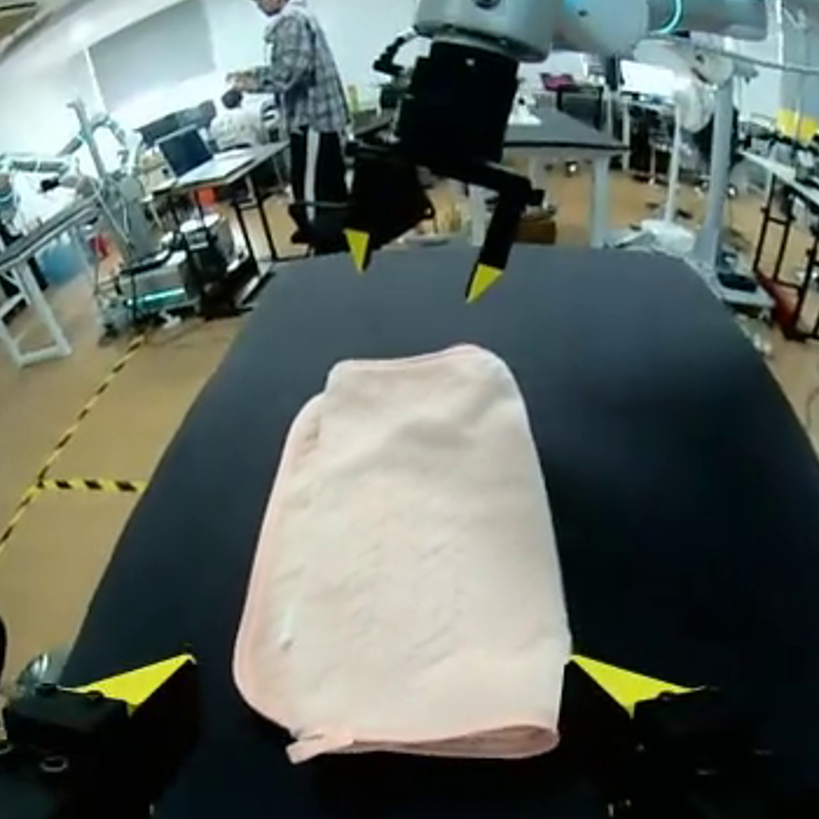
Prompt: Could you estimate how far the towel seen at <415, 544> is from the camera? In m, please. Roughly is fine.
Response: 0.35 m

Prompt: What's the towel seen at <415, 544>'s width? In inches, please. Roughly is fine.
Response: 9 in

